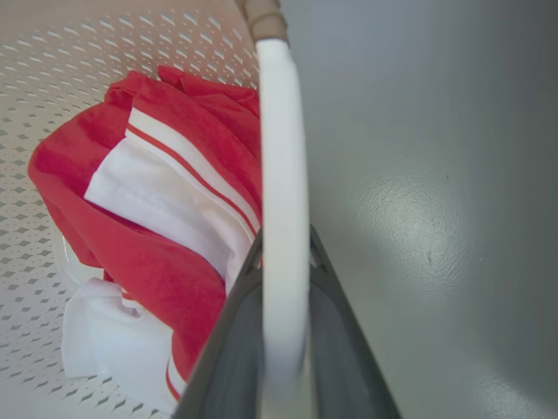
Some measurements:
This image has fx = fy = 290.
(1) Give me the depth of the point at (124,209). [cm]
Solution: roughly 15.6 cm
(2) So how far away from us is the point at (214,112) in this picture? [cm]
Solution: roughly 18.0 cm
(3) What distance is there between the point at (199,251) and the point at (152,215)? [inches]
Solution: roughly 1.3 in
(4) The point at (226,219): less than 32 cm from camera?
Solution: yes
